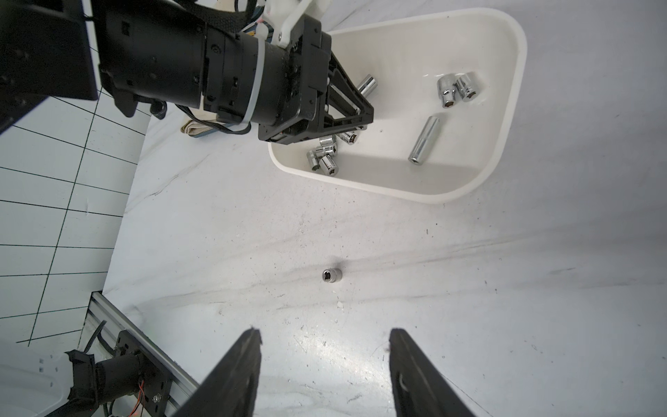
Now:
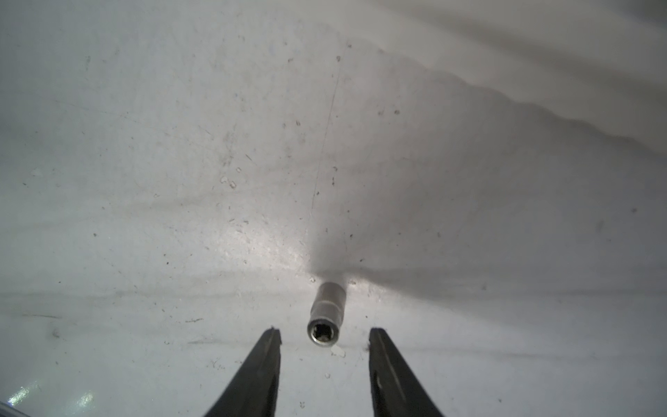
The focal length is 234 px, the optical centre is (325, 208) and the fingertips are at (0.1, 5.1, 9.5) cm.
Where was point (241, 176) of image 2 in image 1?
[306, 228]
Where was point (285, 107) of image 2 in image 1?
[320, 204]
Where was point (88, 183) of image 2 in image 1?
[253, 237]
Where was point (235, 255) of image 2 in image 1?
[301, 260]
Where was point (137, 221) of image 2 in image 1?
[267, 250]
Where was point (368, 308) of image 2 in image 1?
[351, 279]
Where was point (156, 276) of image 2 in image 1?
[269, 274]
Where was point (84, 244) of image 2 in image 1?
[245, 263]
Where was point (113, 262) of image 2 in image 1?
[254, 269]
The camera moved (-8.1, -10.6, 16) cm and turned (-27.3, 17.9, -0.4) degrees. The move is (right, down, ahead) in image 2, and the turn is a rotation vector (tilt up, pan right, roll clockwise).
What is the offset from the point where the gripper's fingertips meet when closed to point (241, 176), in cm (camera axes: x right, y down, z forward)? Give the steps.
In image 1: (306, 228)
Lens distortion: small, but non-square pixels can throw off triangulation
Depth ≈ 11.5 cm
Right of the camera = (x - centre x) · depth / focal length = (241 - 325) · 11.5 / 234 = -4.1 cm
Down from the camera = (y - centre y) · depth / focal length = (176 - 208) · 11.5 / 234 = -1.6 cm
Offset = (right, down, depth) - fingertips = (-4.1, -1.6, 11.5) - (0.1, 5.1, 9.5) = (-4.2, -6.7, 2.0) cm
Between the fingers? no
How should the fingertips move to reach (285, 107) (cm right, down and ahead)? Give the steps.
In image 1: (320, 204)
Lens distortion: small
Without the rotation = (320, 204) rotated by (27.3, -17.9, 0.4) degrees = (236, 76)
Shift in x = 236 - 285 = -49 px
Pixels from centre = 236 - 325 = -89 px
Depth = (focal length · move right - pixels from centre · move ahead) / shift = (234 · (-8.1) - (-89) · 16) / (-49) = (-1895.4 - (-1424)) / (-49) = -471.4 / (-49) = 9.6 cm
Right of the camera ≈ -1.7 cm
Down from the camera ≈ -3.8 cm
Offset = (right, down, depth) - fingertips = (-1.7, -3.8, 9.6) - (0.1, 5.1, 9.5) = (-1.8, -8.9, 0.1) cm
Between the fingers? no
